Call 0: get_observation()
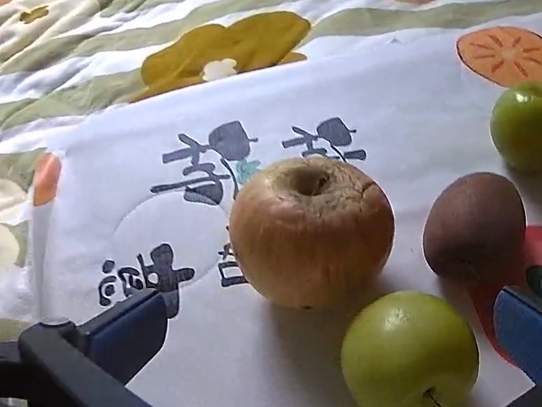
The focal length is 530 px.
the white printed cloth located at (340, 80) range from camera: 378 mm
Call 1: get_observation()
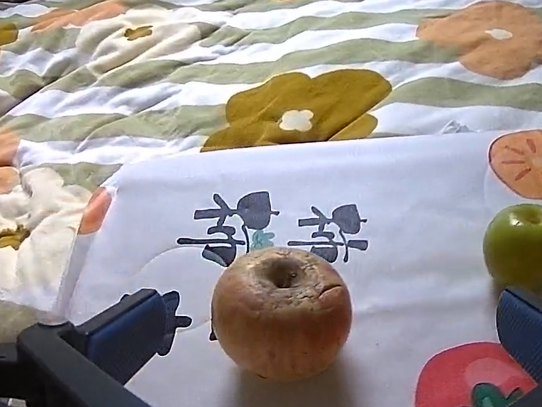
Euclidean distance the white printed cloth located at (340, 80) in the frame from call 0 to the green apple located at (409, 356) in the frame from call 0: 234 mm
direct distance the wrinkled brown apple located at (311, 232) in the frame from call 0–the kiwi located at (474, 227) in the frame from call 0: 82 mm
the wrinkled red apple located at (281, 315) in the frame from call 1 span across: 71 mm
